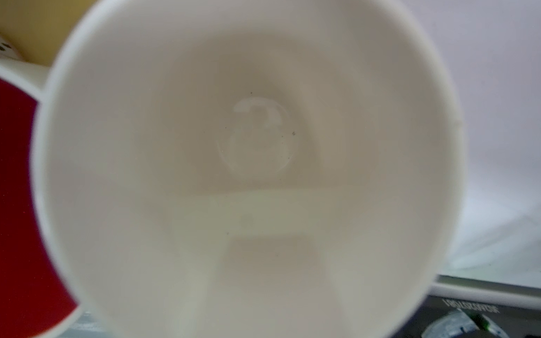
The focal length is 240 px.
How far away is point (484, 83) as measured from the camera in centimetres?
14.6

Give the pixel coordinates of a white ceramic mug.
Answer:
(248, 149)

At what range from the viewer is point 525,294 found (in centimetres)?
18.9

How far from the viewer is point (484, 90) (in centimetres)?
14.7

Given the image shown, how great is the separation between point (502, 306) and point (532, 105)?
13.7 cm

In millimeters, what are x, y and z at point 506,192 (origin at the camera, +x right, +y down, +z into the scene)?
(162, 15, 166)

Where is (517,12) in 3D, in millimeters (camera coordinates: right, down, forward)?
(149, -89, 137)

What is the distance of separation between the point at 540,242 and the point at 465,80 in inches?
5.06

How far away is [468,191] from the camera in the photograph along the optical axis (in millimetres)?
164

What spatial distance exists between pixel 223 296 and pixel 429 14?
0.17 m

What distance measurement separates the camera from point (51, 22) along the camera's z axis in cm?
12.4

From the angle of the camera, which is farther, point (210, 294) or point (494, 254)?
point (494, 254)

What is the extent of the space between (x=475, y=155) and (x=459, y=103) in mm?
36

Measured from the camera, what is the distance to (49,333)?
0.243 ft

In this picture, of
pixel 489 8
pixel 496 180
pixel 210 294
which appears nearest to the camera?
pixel 210 294

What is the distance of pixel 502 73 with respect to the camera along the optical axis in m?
0.14

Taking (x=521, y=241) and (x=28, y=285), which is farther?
(x=521, y=241)

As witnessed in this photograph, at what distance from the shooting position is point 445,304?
0.18 meters
